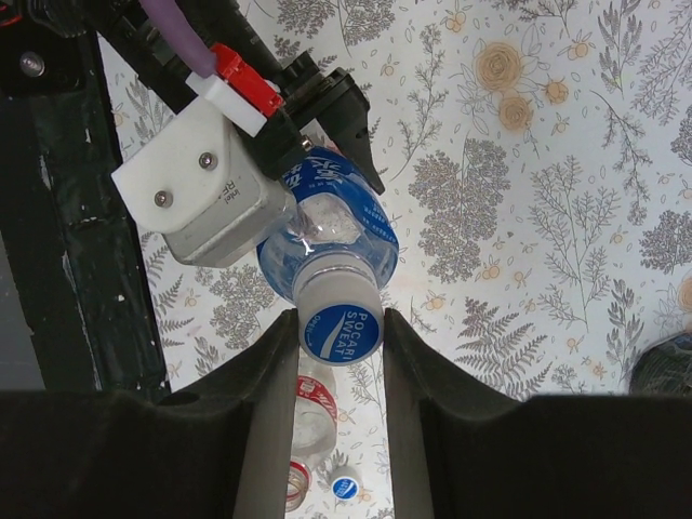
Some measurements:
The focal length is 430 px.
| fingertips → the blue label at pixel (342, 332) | 0.5 inches |
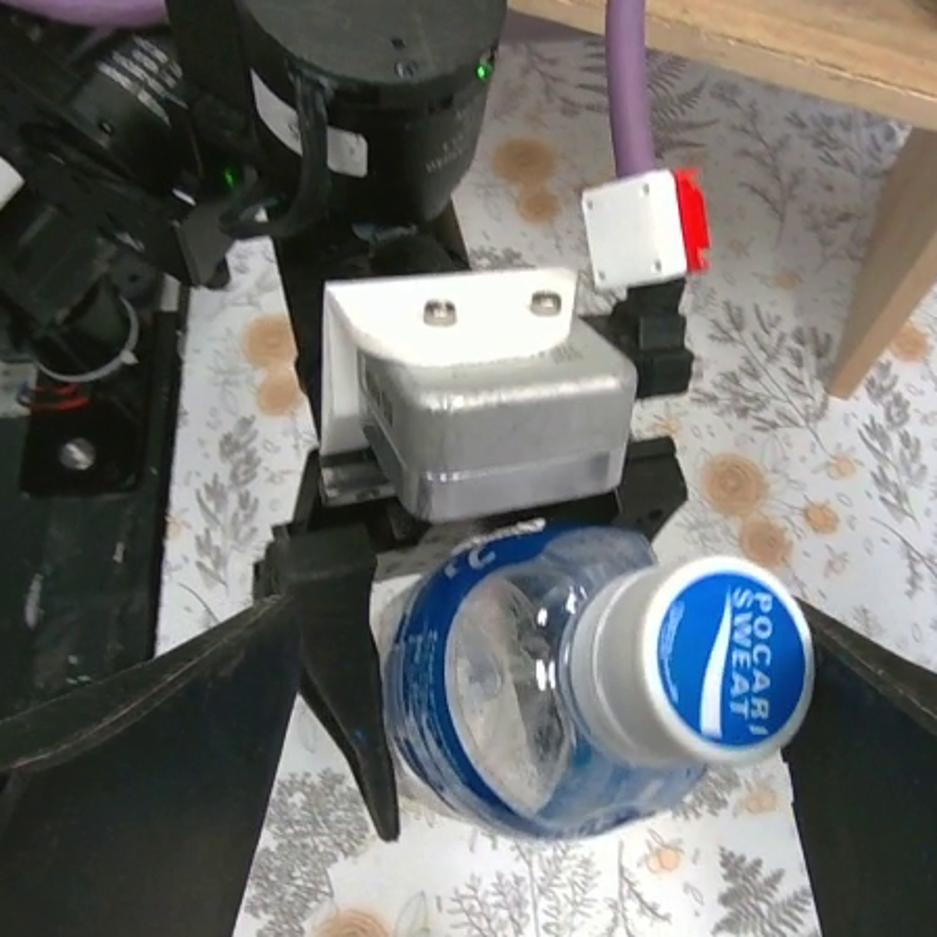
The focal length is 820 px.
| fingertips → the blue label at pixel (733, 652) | 1.8 inches |
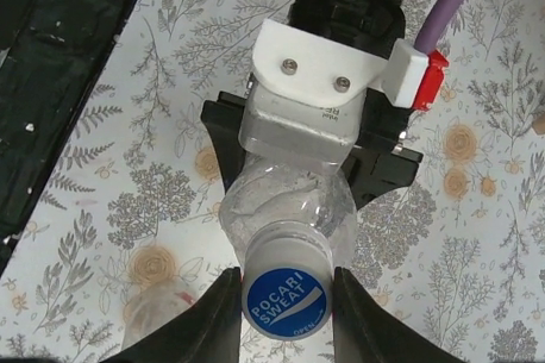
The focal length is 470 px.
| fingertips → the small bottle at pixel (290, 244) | 0.5 inches |
